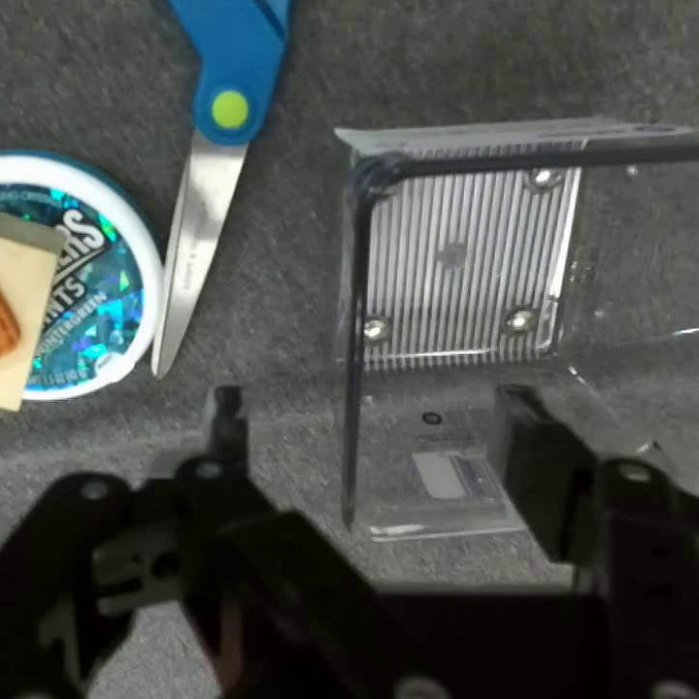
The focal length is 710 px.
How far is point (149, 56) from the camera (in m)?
0.199
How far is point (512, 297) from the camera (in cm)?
24.4
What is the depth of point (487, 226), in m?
0.229
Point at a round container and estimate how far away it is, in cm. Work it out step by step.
Position in the image: (38, 185)
Endpoints: (15, 151), (116, 380)
Apparent size = sqrt((116 - 15)^2 + (380 - 151)^2) = 250 px
True size: about 7.7 cm
Distance = focal length * true size / apparent size = 710 * 7.7 / 250 = 21.9 cm
